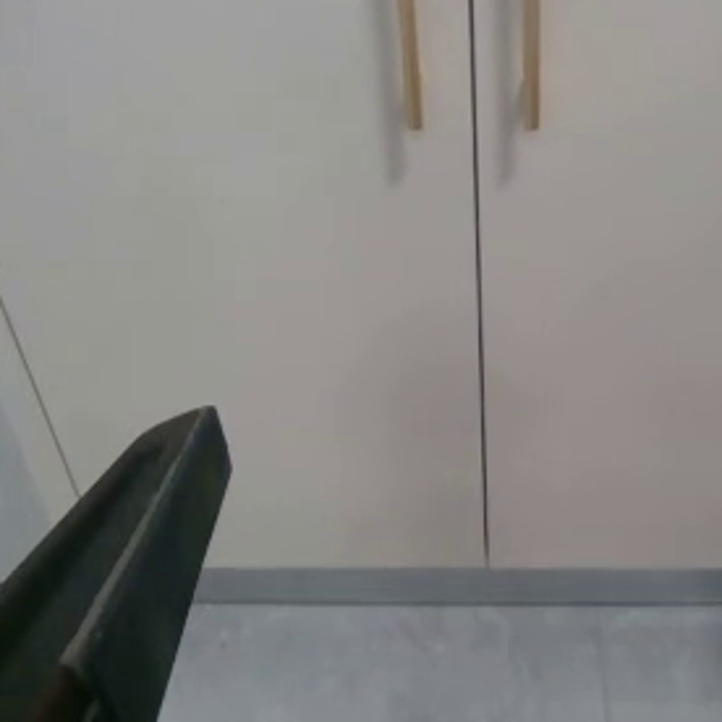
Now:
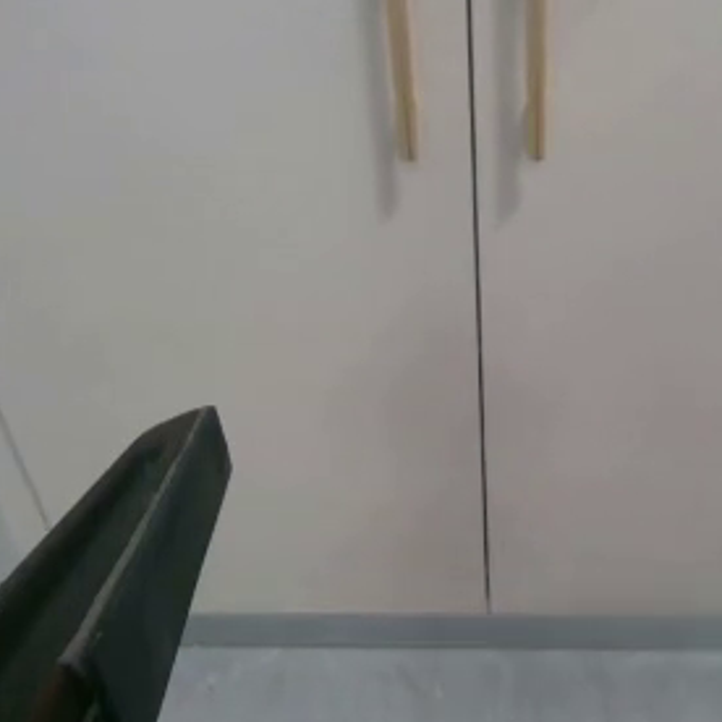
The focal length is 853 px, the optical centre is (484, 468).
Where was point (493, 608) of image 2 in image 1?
[492, 563]
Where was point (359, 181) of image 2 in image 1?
[369, 150]
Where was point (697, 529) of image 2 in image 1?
[685, 486]
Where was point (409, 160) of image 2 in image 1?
[415, 129]
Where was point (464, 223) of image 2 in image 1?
[466, 190]
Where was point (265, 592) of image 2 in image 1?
[277, 547]
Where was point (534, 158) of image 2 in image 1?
[531, 127]
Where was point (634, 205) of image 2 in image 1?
[623, 173]
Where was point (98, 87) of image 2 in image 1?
[128, 62]
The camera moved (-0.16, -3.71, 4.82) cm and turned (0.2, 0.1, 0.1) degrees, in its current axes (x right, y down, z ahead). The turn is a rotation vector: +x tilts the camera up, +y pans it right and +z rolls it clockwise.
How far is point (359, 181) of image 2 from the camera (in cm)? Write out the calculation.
Match in image 1: (369, 150)
Lens distortion: small
With the camera's turn undone = (369, 150) rotated by (-0.2, -0.1, -0.1) degrees = (367, 154)
Parallax in y = 154 - 181 = -27 px
Pixels from centre = 154 - 468 = -314 px
Depth = (focal length * move down - pixels from centre * move ahead) / parallax = (853 * (-3.71) - (-314) * 4.82) / (-27) = (-3164.63 - (-1513.48)) / (-27) = -1651.15 / (-27) = 61.2 cm
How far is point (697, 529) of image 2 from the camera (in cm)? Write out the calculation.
Match in image 1: (685, 486)
Lens distortion: small
With the camera's turn undone = (685, 486) rotated by (-0.2, -0.1, -0.1) degrees = (683, 489)
Parallax in y = 489 - 529 = -40 px
Pixels from centre = 489 - 468 = 21 px
Depth = (focal length * move down - pixels from centre * move ahead) / parallax = (853 * (-3.71) - 21 * 4.82) / (-40) = (-3164.63 - 101.22) / (-40) = -3265.85 / (-40) = 81.6 cm
